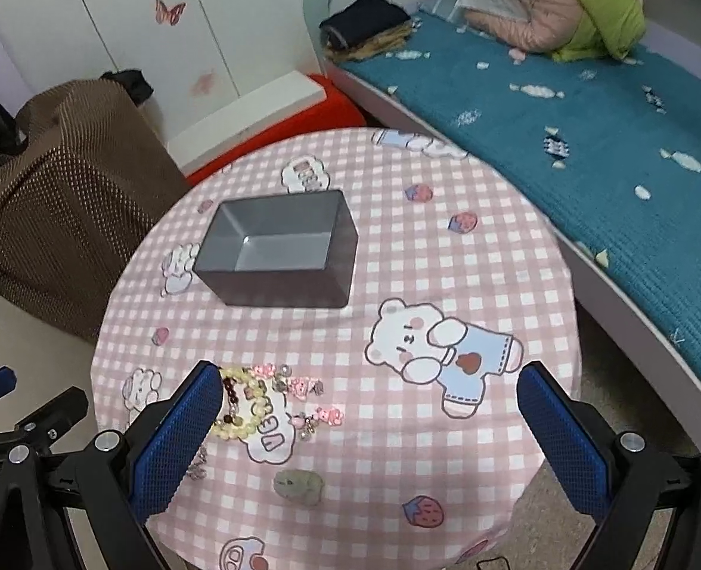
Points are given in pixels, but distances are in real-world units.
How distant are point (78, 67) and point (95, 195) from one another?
808mm

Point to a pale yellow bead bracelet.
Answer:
(238, 428)

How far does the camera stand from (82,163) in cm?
59.2

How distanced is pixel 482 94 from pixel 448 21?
67.8 cm

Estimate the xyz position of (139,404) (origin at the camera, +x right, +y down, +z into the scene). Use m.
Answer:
(-0.238, 0.137, 0.350)

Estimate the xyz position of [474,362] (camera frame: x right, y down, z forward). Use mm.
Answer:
(103, 66, 294)

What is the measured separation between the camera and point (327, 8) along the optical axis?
119.5 centimetres

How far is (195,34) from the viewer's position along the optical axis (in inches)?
42.18

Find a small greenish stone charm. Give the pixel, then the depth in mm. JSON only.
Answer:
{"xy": [297, 484], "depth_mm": 273}

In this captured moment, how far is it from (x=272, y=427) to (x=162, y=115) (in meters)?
1.418

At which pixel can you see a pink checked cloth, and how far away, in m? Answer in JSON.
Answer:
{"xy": [488, 267], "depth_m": 0.336}

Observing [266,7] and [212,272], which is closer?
[212,272]

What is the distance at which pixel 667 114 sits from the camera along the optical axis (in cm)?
72.7

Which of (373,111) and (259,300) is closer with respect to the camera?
(259,300)

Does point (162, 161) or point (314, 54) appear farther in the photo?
point (314, 54)

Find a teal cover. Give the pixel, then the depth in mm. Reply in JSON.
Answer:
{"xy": [636, 155], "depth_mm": 682}

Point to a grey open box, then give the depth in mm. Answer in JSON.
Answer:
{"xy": [280, 246], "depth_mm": 414}

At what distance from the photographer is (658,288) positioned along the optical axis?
1.687ft

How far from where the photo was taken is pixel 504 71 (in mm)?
982

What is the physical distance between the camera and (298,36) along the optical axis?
1.265 metres

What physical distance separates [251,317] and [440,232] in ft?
0.704

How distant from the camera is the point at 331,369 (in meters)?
0.324
